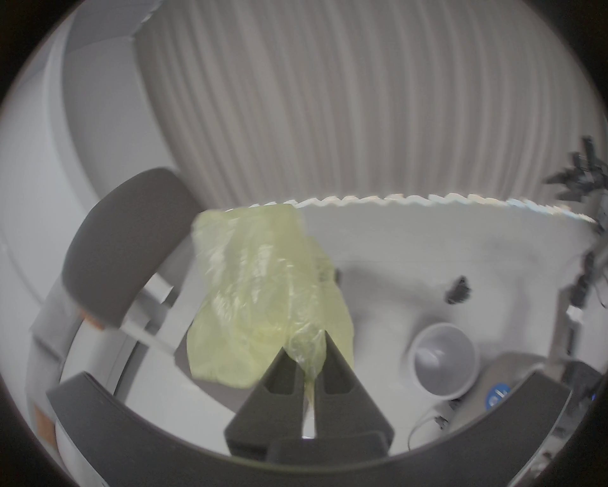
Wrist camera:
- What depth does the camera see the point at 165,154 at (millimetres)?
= 1399
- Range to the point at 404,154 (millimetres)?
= 1024
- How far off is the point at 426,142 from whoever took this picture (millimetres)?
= 896
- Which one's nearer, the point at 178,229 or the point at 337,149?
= point at 337,149
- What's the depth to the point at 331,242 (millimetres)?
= 1113
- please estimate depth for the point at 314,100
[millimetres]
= 943
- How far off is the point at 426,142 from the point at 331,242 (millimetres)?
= 1030
